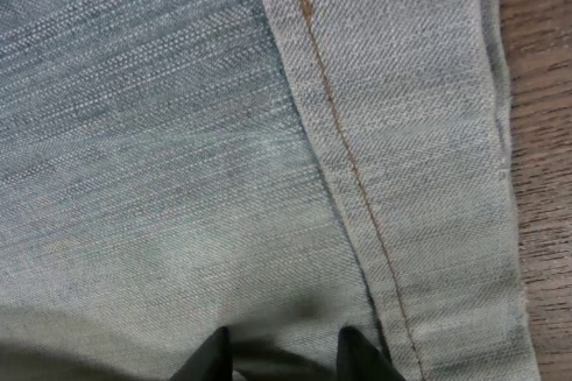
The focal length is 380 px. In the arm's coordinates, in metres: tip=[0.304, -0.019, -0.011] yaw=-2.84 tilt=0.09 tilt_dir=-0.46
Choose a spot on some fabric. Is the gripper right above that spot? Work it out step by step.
Fabric: pixel (219, 162)
Spot straight below the gripper: (294, 347)
Gap right in the image ≈ -0.016 m
Gap up in the image ≈ 0.047 m
Image right, in the arm's axes = (cos(yaw), sin(yaw)) = (cos(-2.84), sin(-2.84)) = (-0.955, -0.297)
Image up, in the arm's axes = (-sin(yaw), cos(yaw)) = (0.297, -0.955)
Move = gap right × image right + gap up × image up = -0.016 × (-0.955, -0.297) + 0.047 × (0.297, -0.955) = (0.029, -0.040) m
Goal = tip + move = (0.304, -0.019) + (0.029, -0.040) = (0.333, -0.059) m
Distance to move = √(0.029² + (-0.040)²) = 0.049 m
Lined up (within 0.02 m)? 0.049 ≥ 0.02, so no
